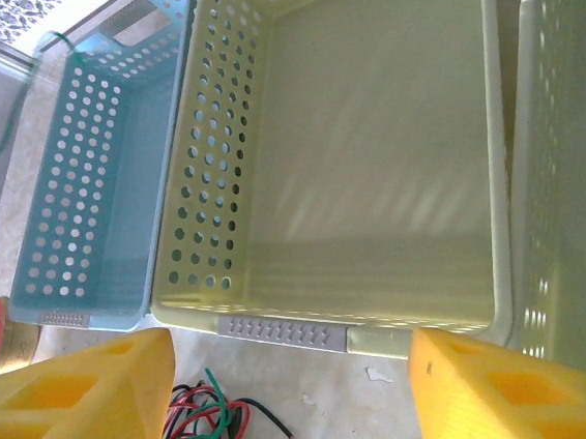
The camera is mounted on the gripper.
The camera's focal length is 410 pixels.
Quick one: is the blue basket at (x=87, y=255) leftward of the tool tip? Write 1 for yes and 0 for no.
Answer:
1
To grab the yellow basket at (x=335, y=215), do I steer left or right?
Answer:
right
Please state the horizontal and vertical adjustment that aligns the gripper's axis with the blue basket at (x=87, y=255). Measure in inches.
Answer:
8.4 in left; 6.8 in down
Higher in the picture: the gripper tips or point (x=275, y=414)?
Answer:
the gripper tips
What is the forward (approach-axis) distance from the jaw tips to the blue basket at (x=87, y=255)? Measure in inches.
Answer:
11.5 in
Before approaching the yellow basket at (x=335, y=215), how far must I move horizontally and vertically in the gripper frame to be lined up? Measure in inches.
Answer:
1.3 in right; 2.6 in down
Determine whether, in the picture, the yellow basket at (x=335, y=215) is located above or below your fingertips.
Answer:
above
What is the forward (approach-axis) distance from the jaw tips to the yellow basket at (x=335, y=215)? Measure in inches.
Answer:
7.3 in
